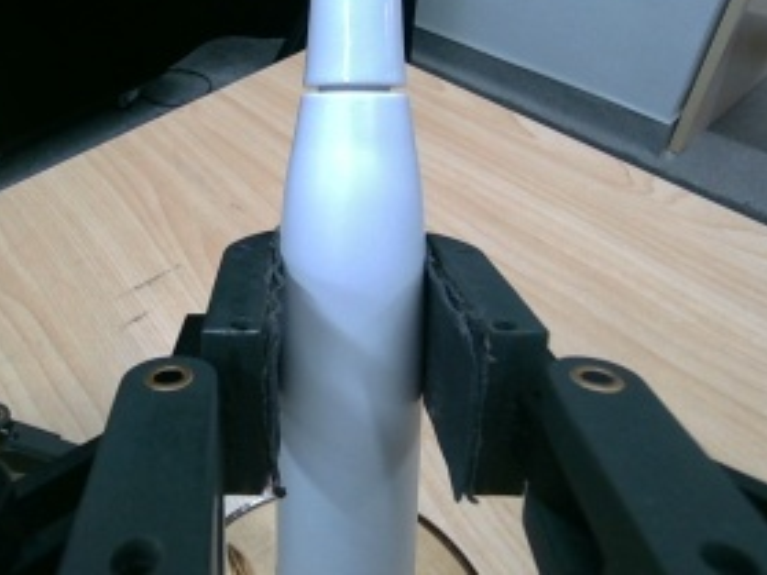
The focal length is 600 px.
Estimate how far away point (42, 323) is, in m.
0.326
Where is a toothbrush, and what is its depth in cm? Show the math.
Pixel: (350, 232)
Endpoints: (281, 243), (424, 246)
Apparent size = sqrt((424 - 281)^2 + (246 - 243)^2) = 143 px
True size ≈ 2.2 cm
Distance = focal length * true size / apparent size = 600 * 2.2 / 143 = 9.2 cm
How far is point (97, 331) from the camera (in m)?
0.318
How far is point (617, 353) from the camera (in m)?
0.283
